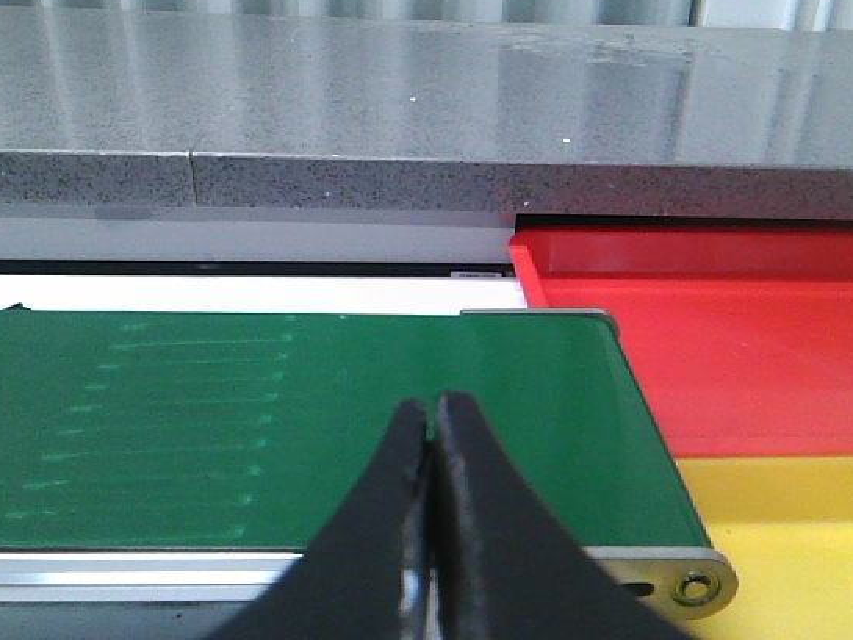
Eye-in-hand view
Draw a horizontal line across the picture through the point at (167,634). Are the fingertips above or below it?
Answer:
above
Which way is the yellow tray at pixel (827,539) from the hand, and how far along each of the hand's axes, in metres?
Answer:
right: 0.170; down: 0.170; forward: 0.178
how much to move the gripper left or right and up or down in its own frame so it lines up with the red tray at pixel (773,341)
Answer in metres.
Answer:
right: 0.211; down: 0.157
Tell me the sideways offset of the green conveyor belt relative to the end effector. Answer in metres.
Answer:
left: 0.133
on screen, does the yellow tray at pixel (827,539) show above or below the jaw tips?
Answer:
below
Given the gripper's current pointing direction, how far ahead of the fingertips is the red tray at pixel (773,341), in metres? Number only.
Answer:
0.340
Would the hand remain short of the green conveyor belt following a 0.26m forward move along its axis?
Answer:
no
